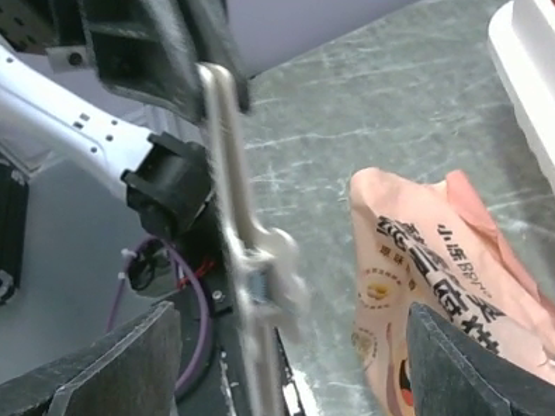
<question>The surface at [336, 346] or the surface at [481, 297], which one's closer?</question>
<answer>surface at [481, 297]</answer>
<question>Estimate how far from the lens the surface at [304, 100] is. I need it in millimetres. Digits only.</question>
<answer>745</answer>
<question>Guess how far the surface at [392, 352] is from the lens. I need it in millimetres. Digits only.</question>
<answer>405</answer>
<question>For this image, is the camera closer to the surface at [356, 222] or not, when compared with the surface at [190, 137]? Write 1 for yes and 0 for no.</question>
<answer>1</answer>
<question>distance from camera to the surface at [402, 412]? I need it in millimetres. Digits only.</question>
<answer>389</answer>
